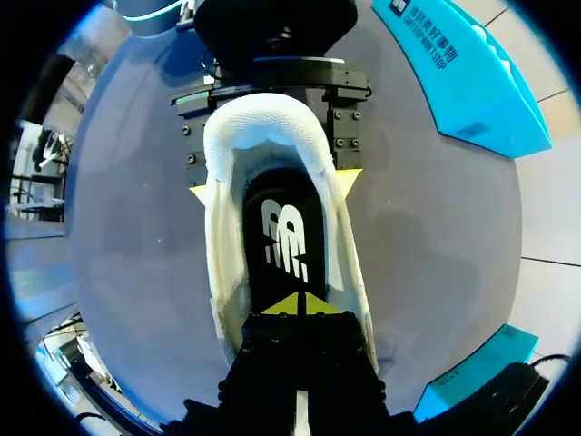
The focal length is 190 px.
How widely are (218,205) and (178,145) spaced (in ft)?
0.462

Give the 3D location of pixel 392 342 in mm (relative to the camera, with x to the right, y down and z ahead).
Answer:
(110, 146, 181)

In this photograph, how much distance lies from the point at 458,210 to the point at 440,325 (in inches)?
6.38

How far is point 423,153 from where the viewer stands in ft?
0.602

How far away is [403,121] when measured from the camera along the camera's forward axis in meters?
0.181

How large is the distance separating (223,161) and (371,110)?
0.604 ft

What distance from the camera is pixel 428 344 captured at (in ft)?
0.615

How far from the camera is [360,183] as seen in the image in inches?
6.92

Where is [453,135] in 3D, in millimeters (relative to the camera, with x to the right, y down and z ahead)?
(208, -121, 181)

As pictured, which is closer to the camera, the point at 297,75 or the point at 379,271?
the point at 297,75

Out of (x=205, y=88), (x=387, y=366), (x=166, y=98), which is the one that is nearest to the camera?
(x=205, y=88)

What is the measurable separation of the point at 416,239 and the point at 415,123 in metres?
0.142

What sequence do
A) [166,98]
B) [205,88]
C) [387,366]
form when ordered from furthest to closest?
[387,366], [166,98], [205,88]

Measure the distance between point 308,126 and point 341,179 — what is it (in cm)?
7.6

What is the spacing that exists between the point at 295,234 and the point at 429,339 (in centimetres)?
25.0

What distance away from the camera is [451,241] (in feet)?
0.616

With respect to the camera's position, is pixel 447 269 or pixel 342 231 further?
pixel 447 269

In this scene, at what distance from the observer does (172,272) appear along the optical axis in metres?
0.159

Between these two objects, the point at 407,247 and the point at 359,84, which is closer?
the point at 359,84

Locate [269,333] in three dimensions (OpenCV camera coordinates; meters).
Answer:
(-0.014, 0.048, 0.072)

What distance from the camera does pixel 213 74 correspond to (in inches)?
3.33

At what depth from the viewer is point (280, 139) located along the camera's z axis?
6.6 cm

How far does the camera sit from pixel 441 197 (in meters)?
0.186
